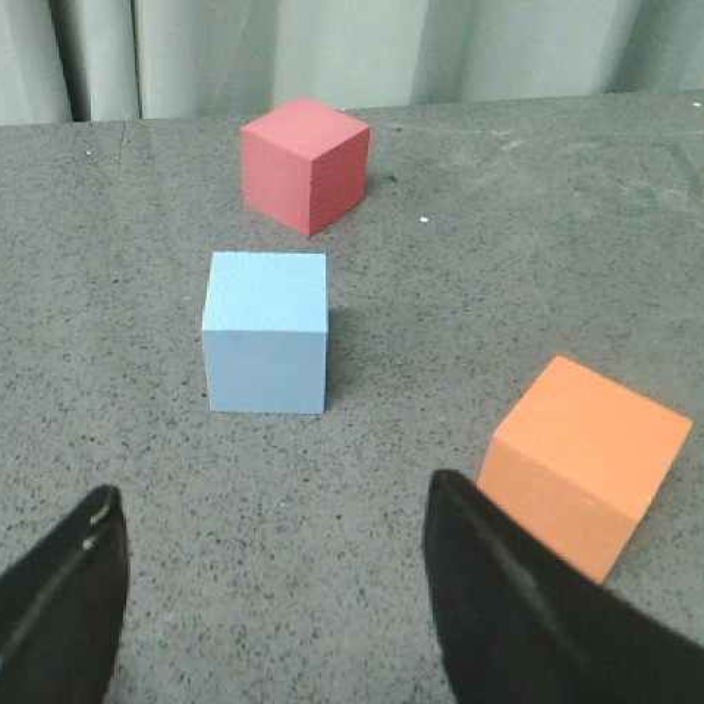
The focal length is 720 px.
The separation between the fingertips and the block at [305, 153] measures 0.368 m.
